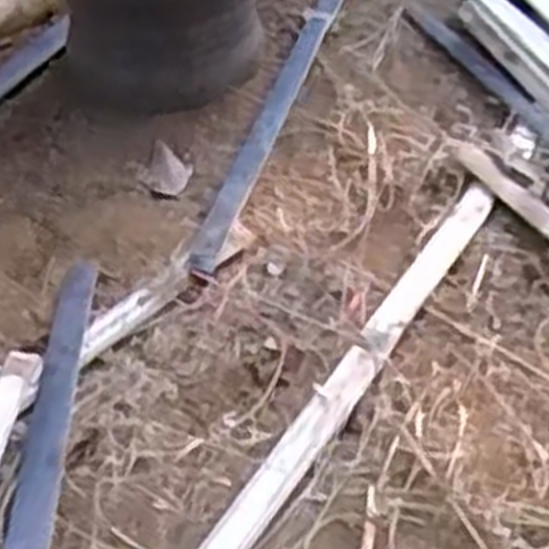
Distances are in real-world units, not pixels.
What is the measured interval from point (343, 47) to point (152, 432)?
2.156 feet

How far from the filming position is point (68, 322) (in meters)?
1.097

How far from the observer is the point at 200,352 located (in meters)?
1.073

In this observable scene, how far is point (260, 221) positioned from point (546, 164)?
31.4cm

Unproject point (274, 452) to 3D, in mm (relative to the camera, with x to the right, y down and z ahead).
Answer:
(0, 149, 964)

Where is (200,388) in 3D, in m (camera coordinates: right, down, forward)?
(-0.067, 0.103, 1.039)

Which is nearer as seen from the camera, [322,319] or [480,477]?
[480,477]

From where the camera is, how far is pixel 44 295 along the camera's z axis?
1163mm

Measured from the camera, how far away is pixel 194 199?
1.254 meters

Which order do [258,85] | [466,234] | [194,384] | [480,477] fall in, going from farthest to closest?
[258,85], [466,234], [194,384], [480,477]

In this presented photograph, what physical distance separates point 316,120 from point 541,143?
0.253 meters

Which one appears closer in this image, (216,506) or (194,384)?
(216,506)

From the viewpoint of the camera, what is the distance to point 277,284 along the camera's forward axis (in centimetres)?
113.7

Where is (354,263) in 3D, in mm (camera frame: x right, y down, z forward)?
(79, -11, 1151)

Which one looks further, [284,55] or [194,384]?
[284,55]

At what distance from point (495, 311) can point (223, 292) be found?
10.26 inches

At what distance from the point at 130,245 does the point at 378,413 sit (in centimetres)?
36.8

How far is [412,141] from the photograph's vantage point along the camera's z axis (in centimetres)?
127.3

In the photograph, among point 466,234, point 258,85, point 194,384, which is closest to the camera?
point 194,384

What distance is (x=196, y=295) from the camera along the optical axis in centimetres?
112.8

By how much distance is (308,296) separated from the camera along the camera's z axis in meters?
1.120

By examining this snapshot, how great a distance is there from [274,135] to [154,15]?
0.193m

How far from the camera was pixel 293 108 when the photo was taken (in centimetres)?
135.5
